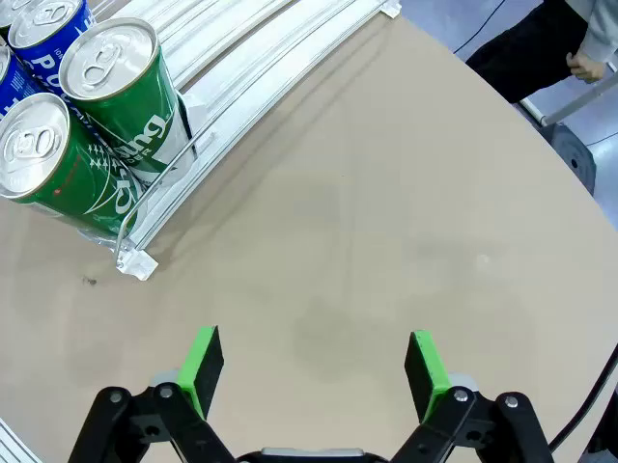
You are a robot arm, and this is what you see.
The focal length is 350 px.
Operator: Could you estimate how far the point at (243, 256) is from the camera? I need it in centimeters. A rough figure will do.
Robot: 26 cm
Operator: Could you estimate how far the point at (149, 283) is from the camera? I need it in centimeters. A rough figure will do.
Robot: 25 cm
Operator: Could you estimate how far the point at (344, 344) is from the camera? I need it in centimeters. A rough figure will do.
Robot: 27 cm
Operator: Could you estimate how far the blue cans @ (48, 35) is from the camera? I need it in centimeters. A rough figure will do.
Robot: 12 cm
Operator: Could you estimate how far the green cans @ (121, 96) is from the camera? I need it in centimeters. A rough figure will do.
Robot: 13 cm
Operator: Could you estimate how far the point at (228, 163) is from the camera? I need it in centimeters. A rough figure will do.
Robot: 27 cm
